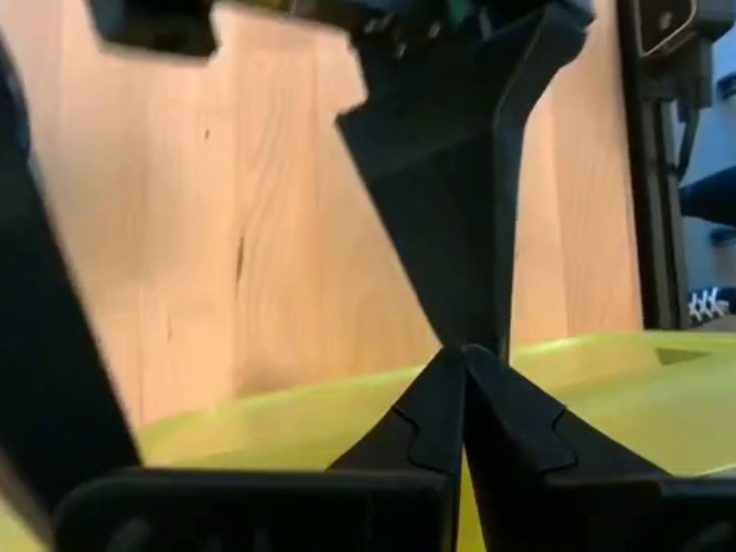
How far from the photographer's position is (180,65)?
29.5cm

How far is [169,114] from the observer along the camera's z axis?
0.29 m

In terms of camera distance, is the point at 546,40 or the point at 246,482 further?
the point at 546,40

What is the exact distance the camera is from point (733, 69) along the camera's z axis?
123.0cm

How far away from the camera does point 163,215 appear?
28.4 centimetres

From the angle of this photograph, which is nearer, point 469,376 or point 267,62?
point 469,376

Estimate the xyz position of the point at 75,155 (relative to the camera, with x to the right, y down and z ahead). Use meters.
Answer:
(-0.162, -0.067, 0.285)

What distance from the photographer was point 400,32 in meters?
0.12

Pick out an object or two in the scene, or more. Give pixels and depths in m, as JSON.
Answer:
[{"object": "box", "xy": [699, 390], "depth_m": 0.113}]

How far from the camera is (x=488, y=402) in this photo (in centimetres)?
7.6

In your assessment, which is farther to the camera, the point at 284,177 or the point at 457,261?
the point at 284,177

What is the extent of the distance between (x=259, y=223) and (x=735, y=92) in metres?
1.43

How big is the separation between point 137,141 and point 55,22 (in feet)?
0.28

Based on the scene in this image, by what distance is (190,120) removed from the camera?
0.29m

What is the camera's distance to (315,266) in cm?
28.5

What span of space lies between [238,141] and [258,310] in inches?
3.86

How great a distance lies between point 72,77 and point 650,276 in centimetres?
35.8

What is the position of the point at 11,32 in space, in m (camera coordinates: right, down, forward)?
(-0.201, -0.138, 0.292)
